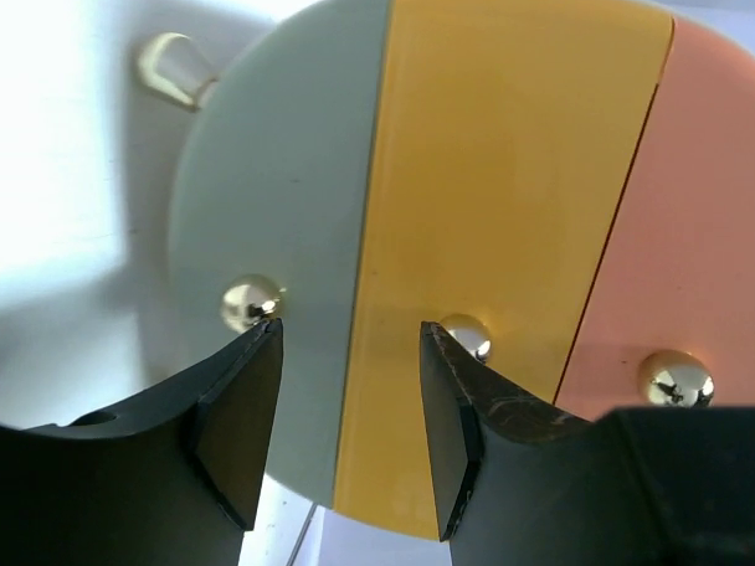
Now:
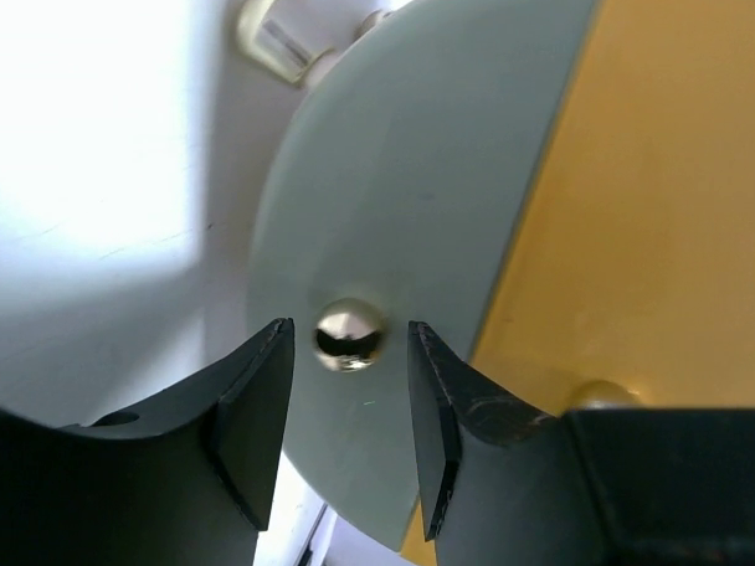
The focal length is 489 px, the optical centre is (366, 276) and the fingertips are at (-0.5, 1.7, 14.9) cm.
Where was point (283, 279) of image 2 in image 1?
[194, 264]
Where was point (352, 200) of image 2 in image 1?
[237, 190]
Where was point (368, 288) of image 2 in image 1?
[261, 262]
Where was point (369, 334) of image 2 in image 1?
[267, 300]
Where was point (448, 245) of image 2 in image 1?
[317, 217]
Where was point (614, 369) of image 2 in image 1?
[463, 303]
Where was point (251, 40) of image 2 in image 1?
[151, 74]
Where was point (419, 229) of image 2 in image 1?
[292, 206]
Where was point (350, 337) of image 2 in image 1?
[252, 305]
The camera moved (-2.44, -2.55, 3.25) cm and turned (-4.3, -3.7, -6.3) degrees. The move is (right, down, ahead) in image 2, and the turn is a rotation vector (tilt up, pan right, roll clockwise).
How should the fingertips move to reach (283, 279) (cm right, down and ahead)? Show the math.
Same point in image 1: (194, 264)
Lens distortion: small
With the camera's turn undone = (194, 264) rotated by (4.3, 3.7, 6.3) degrees = (232, 211)
Parallax in y = 211 - 279 = -68 px
Pixels from centre = 211 - 276 = -65 px
Depth = (focal length * move down - pixels from centre * move ahead) / parallax = (489 * (-2.55) - (-65) * 3.25) / (-68) = (-1246.95 - (-211.25)) / (-68) = -1035.7 / (-68) = 15.2 cm
Right of the camera = (x - centre x) * depth / focal length = (283 - 366) * 15.2 / 489 = -2.6 cm
Down from the camera = (y - centre y) * depth / focal length = (279 - 276) * 15.2 / 489 = 0.1 cm
Offset = (right, down, depth) - fingertips = (-2.6, 0.1, 15.2) - (-0.5, 1.7, 14.9) = (-2.1, -1.6, 0.3) cm
If I closed now, would that point be between the fingertips? maybe
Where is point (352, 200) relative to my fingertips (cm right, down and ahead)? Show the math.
Same point in image 1: (237, 190)
Lens distortion: small
With the camera's turn undone = (237, 190) rotated by (4.3, 3.7, 6.3) degrees = (281, 141)
Parallax in x = 281 - 352 = -71 px
Pixels from centre = 281 - 366 = -85 px
Depth = (focal length * move right - pixels from centre * move ahead) / parallax = (489 * (-2.44) - (-85) * 3.25) / (-71) = (-1193.16 - (-276.25)) / (-71) = -916.91 / (-71) = 12.9 cm
Right of the camera = (x - centre x) * depth / focal length = (352 - 366) * 12.9 / 489 = -0.4 cm
Down from the camera = (y - centre y) * depth / focal length = (200 - 276) * 12.9 / 489 = -2.0 cm
Offset = (right, down, depth) - fingertips = (-0.4, -2.0, 12.9) - (-0.5, 1.7, 14.9) = (0.1, -3.7, -2.0) cm
If I closed now, would that point be between the fingertips? no
